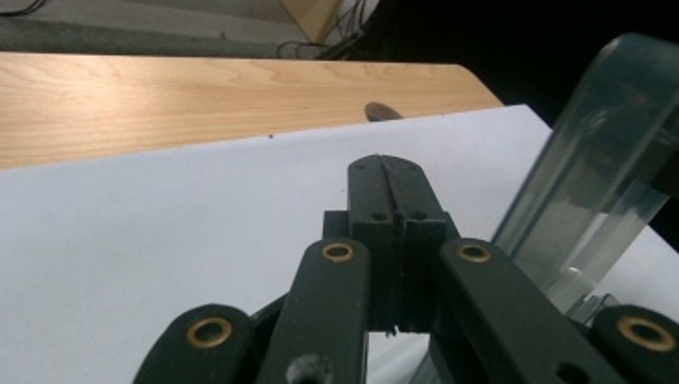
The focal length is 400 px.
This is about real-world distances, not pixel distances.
Let me check the distance from point x=489, y=71 to point x=283, y=172. Tell me briefly. Estimated: 40.5 inches.
Let me check the distance from point x=231, y=185 to point x=48, y=84. Tell me briefly. About 4.9 inches.
Would you say point x=59, y=340 lies more than 10 inches from where the camera is? Yes or no? No
How much distance separates the camera from point x=283, y=172? Tell me briefly. It's roughly 9.4 inches from the lens.
